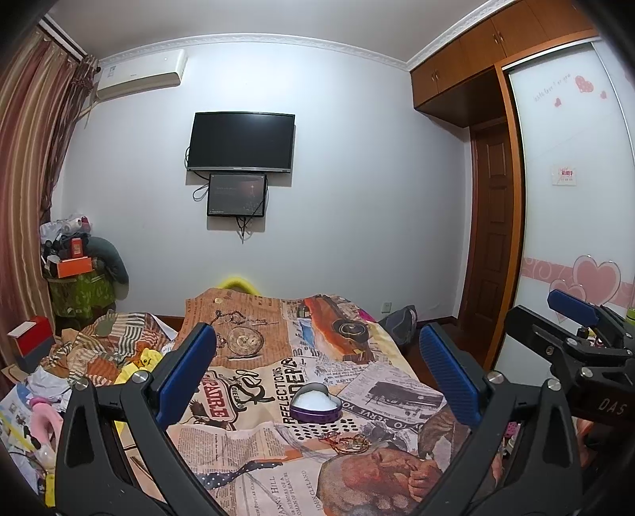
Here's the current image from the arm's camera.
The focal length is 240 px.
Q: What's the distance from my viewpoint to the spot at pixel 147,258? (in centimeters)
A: About 146.7 centimeters from the camera.
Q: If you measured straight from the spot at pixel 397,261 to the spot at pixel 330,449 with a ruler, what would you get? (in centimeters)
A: Looks like 178.6 centimeters.
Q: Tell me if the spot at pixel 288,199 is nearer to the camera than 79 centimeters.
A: no
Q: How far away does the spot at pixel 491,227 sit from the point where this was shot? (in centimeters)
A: Estimated at 173.5 centimeters.
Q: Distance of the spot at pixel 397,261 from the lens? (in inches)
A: Around 76.8 inches.
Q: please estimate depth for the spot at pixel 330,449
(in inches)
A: Estimated at 12.0 inches.
